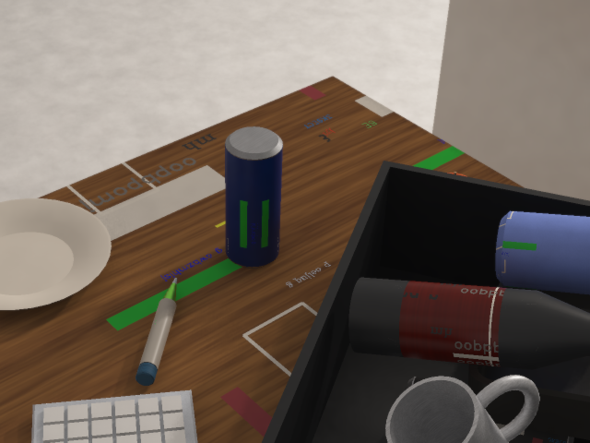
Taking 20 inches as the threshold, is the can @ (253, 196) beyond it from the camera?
Yes.
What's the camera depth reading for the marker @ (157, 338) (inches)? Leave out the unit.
37.8
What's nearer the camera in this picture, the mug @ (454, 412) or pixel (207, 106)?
mug @ (454, 412)
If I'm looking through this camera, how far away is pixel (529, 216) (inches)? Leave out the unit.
35.6
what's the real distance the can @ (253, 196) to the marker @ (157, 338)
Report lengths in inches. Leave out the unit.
6.2
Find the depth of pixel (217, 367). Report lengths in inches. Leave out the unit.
37.7
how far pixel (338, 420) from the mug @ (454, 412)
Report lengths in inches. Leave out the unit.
6.7
